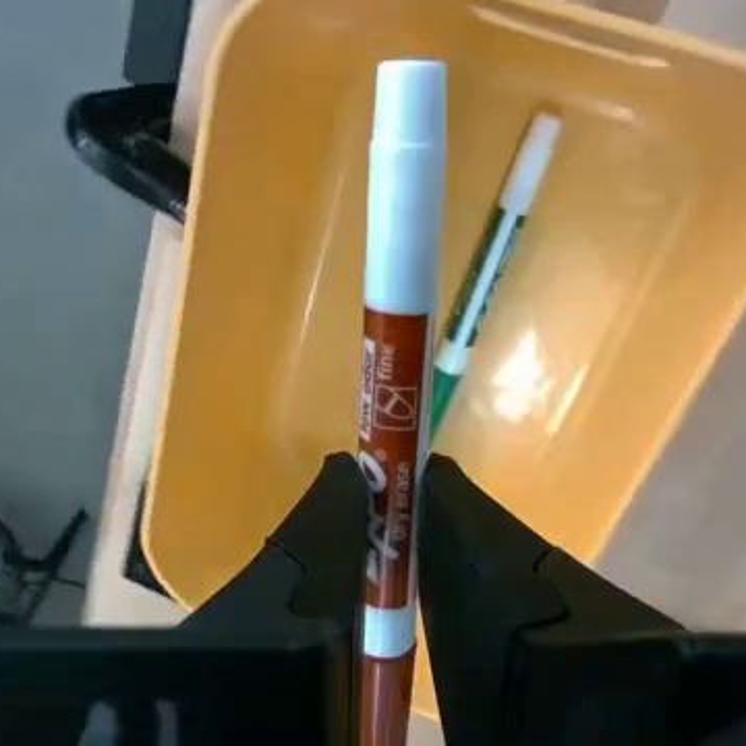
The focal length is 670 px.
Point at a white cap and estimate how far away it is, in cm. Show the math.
Location: (409, 79)
Opposite edges: (409, 61), (409, 146)
Apparent size = 146 − 61 = 85 px
Physical size ≈ 1.0 cm
Depth = focal length × physical size / apparent size = 670 × 1.0 / 85 = 7.9 cm
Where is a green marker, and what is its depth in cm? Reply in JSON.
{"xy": [543, 131], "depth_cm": 20.5}
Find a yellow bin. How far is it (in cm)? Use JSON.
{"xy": [713, 175], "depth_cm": 19.3}
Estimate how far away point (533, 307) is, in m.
0.23
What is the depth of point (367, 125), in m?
0.22
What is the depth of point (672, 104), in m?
0.19
